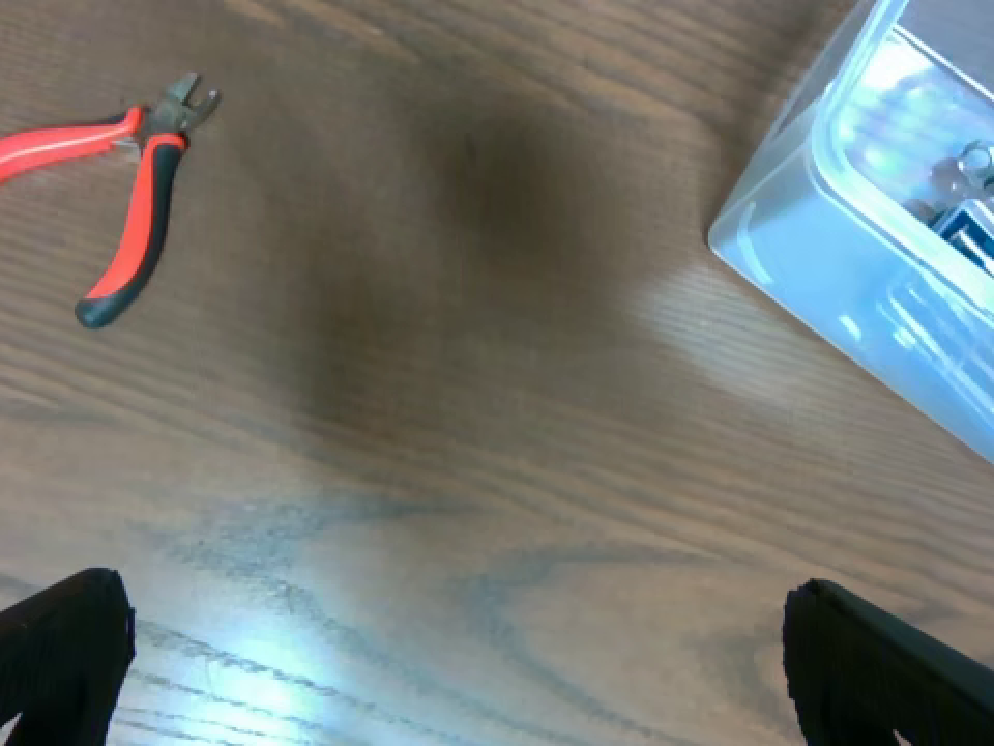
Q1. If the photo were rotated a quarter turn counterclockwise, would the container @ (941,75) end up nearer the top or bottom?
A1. top

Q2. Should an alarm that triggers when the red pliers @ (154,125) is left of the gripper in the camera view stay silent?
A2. no

